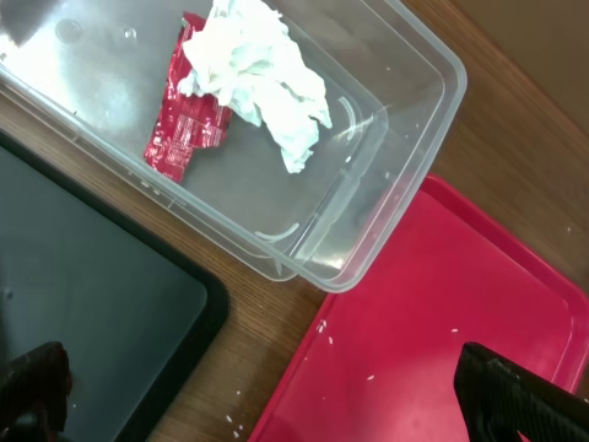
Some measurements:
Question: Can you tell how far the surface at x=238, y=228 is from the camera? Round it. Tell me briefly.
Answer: 0.22 m from the camera.

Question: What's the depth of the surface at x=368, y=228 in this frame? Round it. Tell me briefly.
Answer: Estimated at 0.27 m.

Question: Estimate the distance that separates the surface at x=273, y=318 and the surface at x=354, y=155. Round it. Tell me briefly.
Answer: Best guess: 0.16 m.

